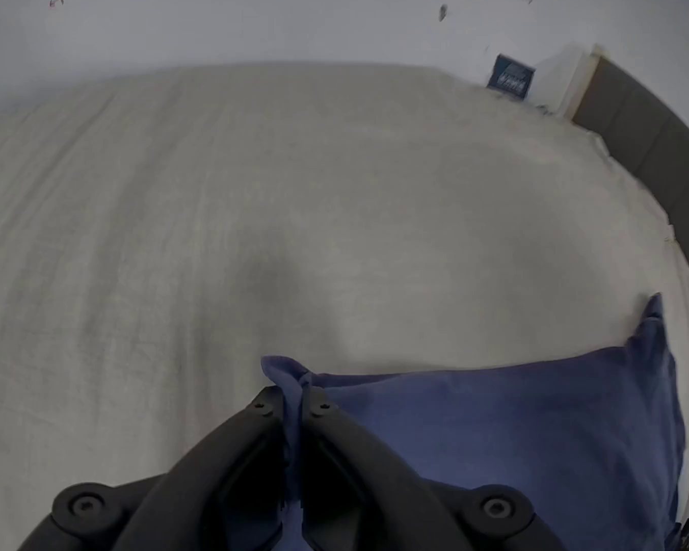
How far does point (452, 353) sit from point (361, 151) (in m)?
0.230

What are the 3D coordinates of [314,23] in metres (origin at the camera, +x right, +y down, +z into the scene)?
(-0.043, -0.592, 0.508)

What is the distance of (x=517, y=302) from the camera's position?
229 millimetres

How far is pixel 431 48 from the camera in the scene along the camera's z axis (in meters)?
0.604

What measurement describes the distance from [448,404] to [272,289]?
5.40 inches

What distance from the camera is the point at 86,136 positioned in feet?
0.849

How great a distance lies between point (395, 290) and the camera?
21.0cm

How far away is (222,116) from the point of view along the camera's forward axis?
12.31 inches

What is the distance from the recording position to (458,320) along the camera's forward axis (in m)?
0.207

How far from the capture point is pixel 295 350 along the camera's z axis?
170 millimetres

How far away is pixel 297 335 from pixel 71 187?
29.0cm

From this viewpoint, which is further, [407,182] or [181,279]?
[407,182]

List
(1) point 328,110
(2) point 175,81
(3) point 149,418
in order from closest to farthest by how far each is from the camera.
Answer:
(3) point 149,418, (1) point 328,110, (2) point 175,81

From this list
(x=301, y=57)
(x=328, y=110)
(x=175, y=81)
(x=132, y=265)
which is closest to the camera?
(x=132, y=265)

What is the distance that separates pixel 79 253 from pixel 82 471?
170 millimetres

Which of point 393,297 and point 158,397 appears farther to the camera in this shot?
point 393,297

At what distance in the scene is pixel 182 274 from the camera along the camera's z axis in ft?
0.589

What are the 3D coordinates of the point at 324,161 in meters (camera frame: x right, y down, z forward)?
(-0.018, -0.117, 0.281)

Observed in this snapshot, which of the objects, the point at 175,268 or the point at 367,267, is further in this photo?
the point at 367,267

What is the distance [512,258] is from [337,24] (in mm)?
658

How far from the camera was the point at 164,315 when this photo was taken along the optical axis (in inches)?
6.33

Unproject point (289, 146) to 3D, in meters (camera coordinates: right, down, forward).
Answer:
(-0.056, -0.140, 0.289)

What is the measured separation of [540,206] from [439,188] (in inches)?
6.40
